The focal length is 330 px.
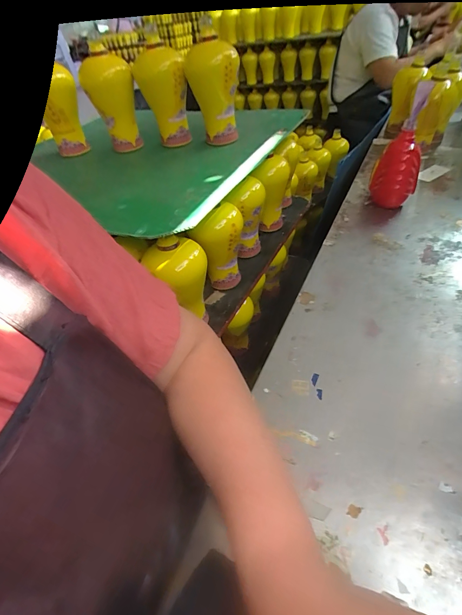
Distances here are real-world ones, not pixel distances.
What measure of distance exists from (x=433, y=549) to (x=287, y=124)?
29.26 inches

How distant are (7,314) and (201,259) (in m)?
0.370

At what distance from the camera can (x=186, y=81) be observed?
0.599 m

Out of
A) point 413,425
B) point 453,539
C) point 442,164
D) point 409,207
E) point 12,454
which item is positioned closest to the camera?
point 12,454

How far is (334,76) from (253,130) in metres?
0.608

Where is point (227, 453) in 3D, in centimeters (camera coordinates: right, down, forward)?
(-0.3, 11.2, 25.2)

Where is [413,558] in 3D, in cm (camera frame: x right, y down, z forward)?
(16.5, 22.7, 29.7)

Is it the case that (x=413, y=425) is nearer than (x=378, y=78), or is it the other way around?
(x=413, y=425)

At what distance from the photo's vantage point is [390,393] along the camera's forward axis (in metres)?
0.418

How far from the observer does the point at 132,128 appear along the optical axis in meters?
0.683

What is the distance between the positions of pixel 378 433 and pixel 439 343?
180 millimetres

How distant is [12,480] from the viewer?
157 millimetres

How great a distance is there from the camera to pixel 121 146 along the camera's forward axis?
27.41 inches

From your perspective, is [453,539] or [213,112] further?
[213,112]

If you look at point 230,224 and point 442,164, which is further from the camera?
point 442,164

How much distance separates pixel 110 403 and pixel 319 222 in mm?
1384

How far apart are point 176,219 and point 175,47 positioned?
0.306 metres

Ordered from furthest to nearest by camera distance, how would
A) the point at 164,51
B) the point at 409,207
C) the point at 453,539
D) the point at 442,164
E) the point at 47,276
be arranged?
the point at 442,164
the point at 409,207
the point at 164,51
the point at 453,539
the point at 47,276

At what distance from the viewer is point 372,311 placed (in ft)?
1.733

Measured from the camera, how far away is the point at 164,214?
1.636 feet

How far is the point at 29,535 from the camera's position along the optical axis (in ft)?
0.535

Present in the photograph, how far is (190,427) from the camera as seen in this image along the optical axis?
0.280 metres

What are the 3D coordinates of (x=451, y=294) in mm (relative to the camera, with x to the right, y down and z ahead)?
(359, -22, 535)
